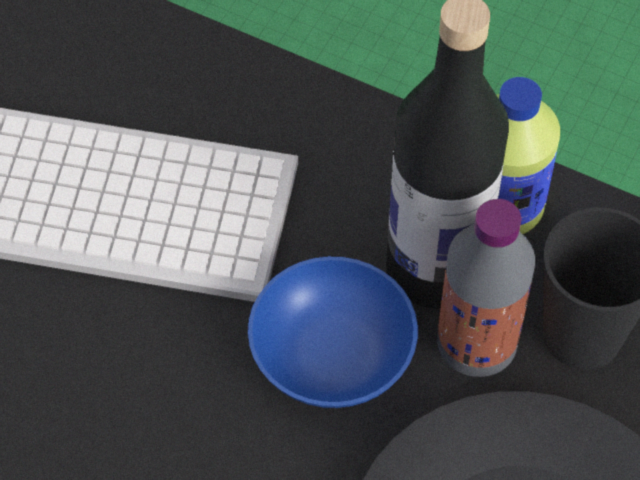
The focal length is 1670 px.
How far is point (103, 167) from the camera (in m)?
1.303
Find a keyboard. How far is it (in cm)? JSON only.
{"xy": [141, 204], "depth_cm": 128.5}
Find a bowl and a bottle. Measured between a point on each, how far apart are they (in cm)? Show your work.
Bowl: pixel (332, 331), depth ≈ 124.2 cm
Bottle: pixel (444, 155), depth ≈ 109.3 cm
Difference across the image ≈ 14.3 cm
Depth difference = 124.2 - 109.3 = 14.9 cm
Total distance = √(difference across the image² + depth difference²) = √(14.3² + 14.9²) = 20.7 cm
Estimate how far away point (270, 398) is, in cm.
121.8
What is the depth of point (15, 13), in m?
1.405
